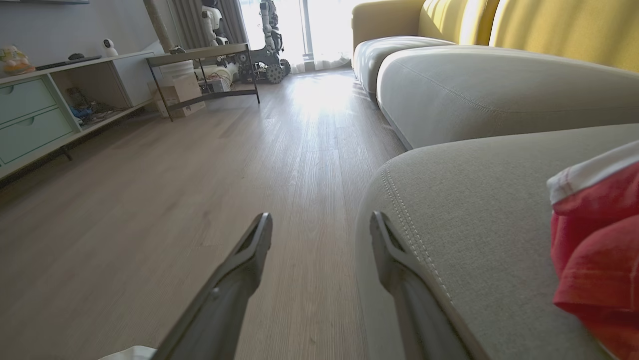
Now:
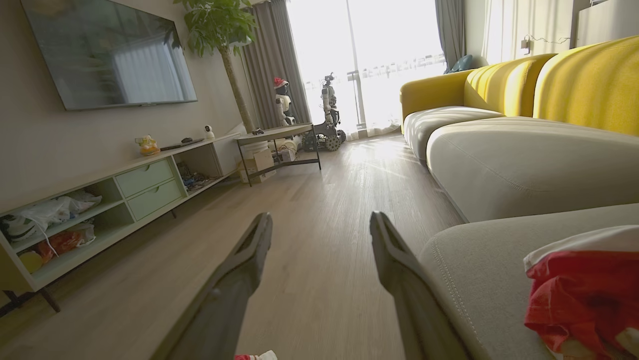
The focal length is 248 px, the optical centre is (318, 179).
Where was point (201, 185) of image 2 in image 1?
[101, 117]
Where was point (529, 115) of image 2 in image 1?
[485, 44]
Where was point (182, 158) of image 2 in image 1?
[72, 82]
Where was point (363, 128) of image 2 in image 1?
[310, 59]
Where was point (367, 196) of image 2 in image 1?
[310, 133]
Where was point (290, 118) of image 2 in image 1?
[222, 39]
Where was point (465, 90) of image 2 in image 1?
[420, 19]
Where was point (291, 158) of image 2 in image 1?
[224, 89]
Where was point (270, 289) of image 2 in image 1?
[184, 241]
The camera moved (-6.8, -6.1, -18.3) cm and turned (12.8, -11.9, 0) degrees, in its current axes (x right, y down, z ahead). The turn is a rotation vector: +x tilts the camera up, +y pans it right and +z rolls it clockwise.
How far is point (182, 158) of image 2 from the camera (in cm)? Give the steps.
Same point in image 1: (72, 82)
Lens distortion: too large to triangulate
Depth ~ 226.0 cm
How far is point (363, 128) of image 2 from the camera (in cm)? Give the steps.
Same point in image 1: (310, 59)
Lens distortion: small
Without the rotation = (310, 59) rotated by (-12.8, 11.9, 0) degrees = (361, 121)
Shift in y = 121 - 128 = -7 px, too small to triangulate
Depth ~ 381.4 cm
